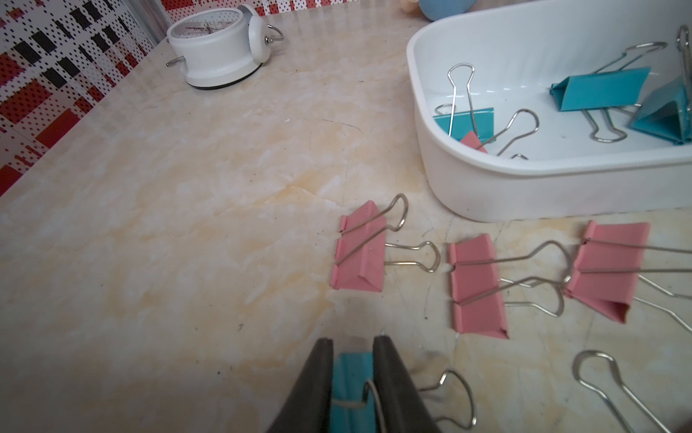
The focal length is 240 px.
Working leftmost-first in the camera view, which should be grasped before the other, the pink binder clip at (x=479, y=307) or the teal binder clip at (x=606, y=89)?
The pink binder clip

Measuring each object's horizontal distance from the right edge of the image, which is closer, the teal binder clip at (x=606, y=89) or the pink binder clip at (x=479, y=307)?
The teal binder clip

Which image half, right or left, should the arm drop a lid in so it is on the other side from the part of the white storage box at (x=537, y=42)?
Left

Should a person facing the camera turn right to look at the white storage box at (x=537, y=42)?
No

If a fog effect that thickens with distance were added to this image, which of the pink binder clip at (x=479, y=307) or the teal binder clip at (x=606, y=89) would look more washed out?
The teal binder clip

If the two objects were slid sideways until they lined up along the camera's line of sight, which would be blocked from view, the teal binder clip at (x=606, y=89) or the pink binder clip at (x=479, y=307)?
The teal binder clip

